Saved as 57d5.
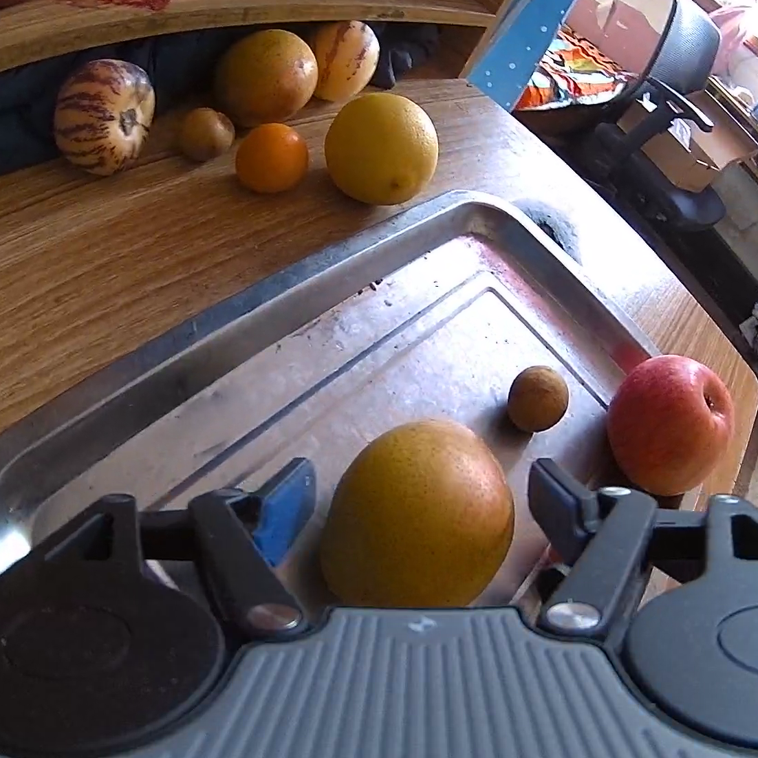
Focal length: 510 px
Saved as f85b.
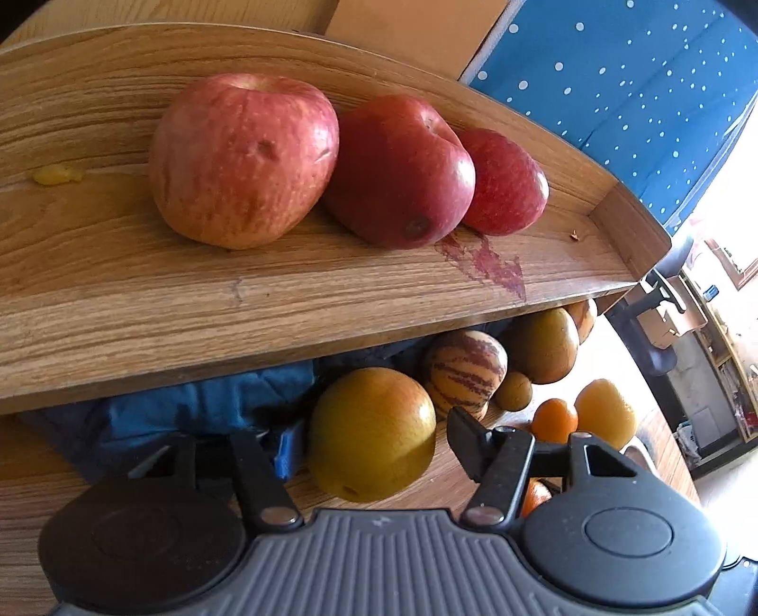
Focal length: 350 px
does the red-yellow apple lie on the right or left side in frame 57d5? Right.
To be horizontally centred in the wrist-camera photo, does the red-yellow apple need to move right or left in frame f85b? Right.
